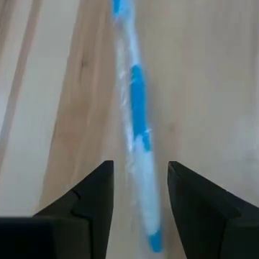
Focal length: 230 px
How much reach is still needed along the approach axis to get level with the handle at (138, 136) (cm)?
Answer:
4.3cm
